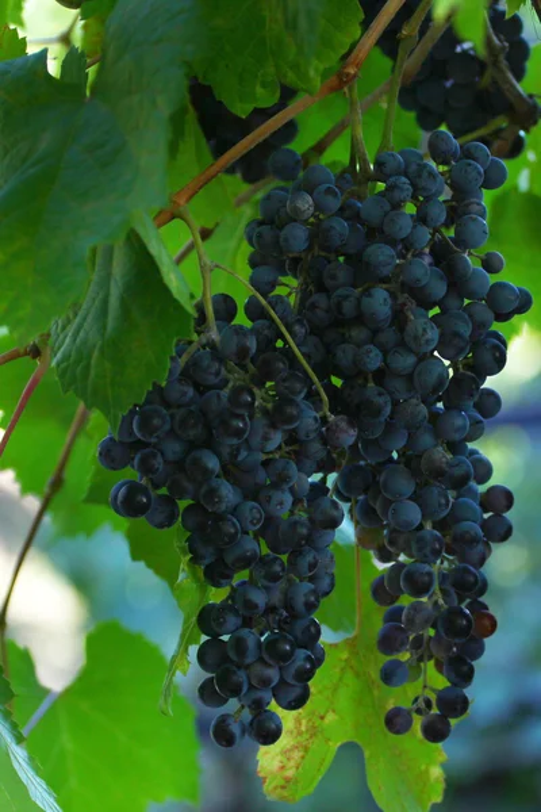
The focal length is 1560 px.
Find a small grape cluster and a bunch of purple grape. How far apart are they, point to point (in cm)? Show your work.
Small grape cluster: at (407, 386), depth ≈ 55.2 cm
Bunch of purple grape: at (375, 440), depth ≈ 56.2 cm
Gap across the image ≈ 2.2 cm
Depth gap = 56.2 − 55.2 = 1.0 cm
Straight-line distance = √(gap across the image² + depth gap²) = √(2.2² + 1.0²) = 2.4 cm
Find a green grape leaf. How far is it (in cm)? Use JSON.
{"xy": [355, 722], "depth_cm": 66.7}
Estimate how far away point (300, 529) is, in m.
0.542
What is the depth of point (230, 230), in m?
0.749
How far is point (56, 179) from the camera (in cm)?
50.8
